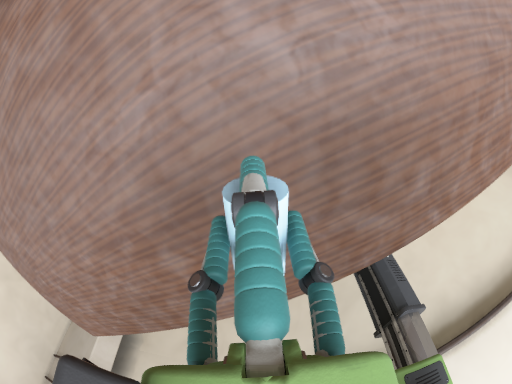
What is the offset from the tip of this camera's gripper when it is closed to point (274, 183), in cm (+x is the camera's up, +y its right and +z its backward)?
(1.9, 1.0, 0.8)

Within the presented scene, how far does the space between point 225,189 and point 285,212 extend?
35 millimetres

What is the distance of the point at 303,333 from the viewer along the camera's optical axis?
112.9 cm

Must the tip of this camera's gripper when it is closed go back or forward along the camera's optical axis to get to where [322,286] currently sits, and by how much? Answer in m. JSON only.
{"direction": "back", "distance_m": 0.032}

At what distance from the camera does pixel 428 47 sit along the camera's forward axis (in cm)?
17.6

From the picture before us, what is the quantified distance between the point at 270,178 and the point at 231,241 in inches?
1.71

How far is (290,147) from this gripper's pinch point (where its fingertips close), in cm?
13.8

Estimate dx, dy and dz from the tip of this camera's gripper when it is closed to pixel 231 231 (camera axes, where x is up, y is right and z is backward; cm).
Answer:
(-0.8, -1.4, 1.3)

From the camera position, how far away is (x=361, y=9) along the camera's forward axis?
0.165 m

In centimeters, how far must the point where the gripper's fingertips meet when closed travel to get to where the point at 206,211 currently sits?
17.0

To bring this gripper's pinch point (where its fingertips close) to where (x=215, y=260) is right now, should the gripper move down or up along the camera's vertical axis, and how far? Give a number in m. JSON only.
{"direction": "down", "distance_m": 0.023}

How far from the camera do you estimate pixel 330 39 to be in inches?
7.33

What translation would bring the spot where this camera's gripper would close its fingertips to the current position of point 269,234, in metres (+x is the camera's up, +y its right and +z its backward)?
(0.002, 0.004, 0.069)

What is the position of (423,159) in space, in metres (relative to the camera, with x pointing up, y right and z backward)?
(0.047, 0.243, -0.253)

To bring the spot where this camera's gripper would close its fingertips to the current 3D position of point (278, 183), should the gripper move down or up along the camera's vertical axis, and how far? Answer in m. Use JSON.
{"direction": "up", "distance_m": 0.019}

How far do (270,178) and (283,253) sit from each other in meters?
0.046

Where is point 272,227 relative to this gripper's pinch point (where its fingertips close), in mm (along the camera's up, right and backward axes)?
(3, 5, 66)

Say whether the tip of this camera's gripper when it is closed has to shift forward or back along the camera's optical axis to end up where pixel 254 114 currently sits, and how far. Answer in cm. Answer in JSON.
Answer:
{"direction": "forward", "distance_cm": 9.6}

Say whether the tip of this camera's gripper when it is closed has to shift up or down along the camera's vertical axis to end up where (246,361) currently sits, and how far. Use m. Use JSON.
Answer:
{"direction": "down", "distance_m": 0.021}

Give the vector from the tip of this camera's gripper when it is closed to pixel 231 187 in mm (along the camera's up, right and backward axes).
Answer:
(17, -14, 10)
